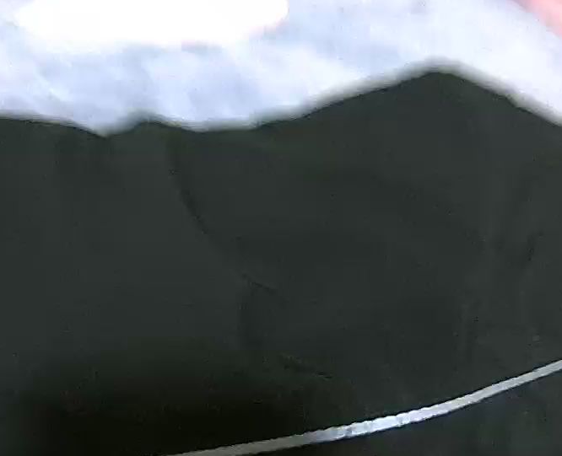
Compute the depth of pixel x=153, y=137 in camera coordinates.
A: 390mm B: 272mm C: 559mm D: 189mm
D: 189mm
What distance is there between pixel x=380, y=239 and pixel x=153, y=137?
A: 90mm B: 147mm
A: 90mm
Distance of pixel x=332, y=448 from the lens?
A: 82mm B: 125mm
B: 125mm
need distance pixel x=411, y=449 to pixel x=332, y=448
A: 22mm B: 35mm C: 57mm
A: 22mm
I'd like the distance from the camera to pixel x=411, y=449.
A: 127mm B: 72mm C: 24mm D: 41mm
A: 127mm
Give me the range from the camera to pixel x=72, y=215.
A: 736mm B: 158mm C: 341mm
B: 158mm
